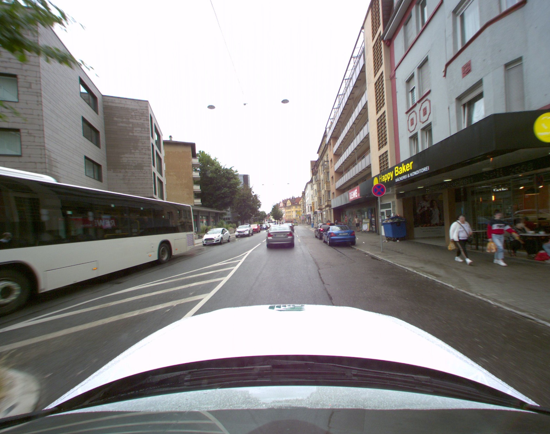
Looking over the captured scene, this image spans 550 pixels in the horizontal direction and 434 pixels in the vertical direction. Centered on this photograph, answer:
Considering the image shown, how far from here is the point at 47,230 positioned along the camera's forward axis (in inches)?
218

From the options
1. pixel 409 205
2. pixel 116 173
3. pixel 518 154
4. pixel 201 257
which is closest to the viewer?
pixel 518 154

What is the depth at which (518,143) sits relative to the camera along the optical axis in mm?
4721

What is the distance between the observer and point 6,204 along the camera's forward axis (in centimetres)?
667

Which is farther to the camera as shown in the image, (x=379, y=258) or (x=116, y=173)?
(x=116, y=173)

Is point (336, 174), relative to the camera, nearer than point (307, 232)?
No

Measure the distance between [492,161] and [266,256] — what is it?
27.4ft

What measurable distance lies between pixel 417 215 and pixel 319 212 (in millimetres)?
37055

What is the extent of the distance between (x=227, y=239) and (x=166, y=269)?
12862 mm

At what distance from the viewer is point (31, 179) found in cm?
546

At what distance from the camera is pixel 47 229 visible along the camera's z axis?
5.55 meters

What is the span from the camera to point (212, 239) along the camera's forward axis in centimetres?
1937

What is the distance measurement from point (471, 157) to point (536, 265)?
135 inches

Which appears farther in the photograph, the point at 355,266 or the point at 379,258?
the point at 379,258

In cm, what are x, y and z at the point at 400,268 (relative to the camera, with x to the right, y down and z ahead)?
(402, 163, 685)

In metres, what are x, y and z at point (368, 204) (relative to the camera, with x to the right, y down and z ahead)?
(9.72, -1.30, 22.55)

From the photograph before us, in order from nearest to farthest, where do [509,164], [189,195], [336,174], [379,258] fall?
[509,164] → [379,258] → [336,174] → [189,195]

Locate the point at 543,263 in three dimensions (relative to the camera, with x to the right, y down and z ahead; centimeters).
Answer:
(729, 126, 564)

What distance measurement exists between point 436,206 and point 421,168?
7.95m

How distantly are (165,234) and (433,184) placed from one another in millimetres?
12971

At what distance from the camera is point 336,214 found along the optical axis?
120 feet

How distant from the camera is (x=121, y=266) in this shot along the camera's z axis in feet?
25.4

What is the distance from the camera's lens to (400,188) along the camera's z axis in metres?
11.7
